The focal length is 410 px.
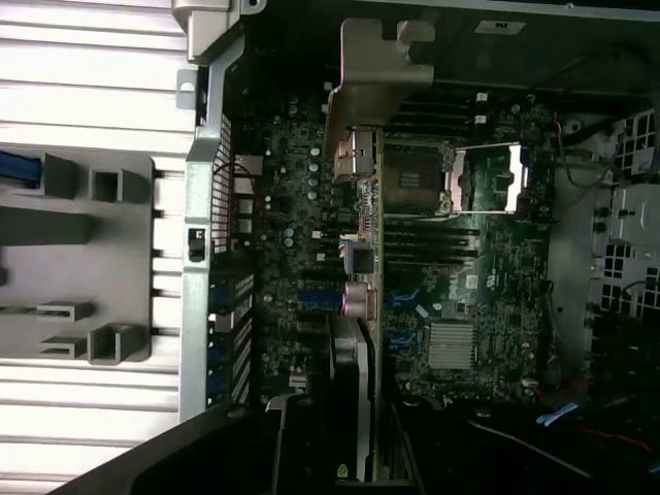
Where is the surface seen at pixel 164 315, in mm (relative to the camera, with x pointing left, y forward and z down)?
(168, 412, 64)

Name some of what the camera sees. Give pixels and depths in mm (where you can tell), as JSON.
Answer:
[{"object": "motherboard", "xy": [485, 268], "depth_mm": 395}, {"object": "open processor socket", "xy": [449, 180], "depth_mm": 382}, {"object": "silver heatsink", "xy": [451, 345], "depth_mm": 394}, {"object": "gpu", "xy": [363, 237]}]

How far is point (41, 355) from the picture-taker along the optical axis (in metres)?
0.40

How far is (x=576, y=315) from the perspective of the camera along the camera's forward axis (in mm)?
413

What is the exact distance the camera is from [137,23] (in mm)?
396

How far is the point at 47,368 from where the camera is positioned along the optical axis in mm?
413

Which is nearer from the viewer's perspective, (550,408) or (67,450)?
(550,408)

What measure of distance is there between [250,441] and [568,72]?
38.3 cm

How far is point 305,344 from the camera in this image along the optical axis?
0.40 metres

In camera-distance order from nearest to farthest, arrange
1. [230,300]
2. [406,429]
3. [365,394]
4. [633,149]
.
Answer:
[406,429], [365,394], [230,300], [633,149]

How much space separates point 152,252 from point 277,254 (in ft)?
0.43

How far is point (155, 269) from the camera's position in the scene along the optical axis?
1.344ft

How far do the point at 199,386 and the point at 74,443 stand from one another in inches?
11.10

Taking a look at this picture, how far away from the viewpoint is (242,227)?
1.221ft

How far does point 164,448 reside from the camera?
83mm

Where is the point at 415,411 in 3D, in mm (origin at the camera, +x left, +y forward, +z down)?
(-23, 106, 42)

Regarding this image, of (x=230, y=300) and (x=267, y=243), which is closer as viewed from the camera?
(x=230, y=300)

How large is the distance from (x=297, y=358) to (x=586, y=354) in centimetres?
29.0
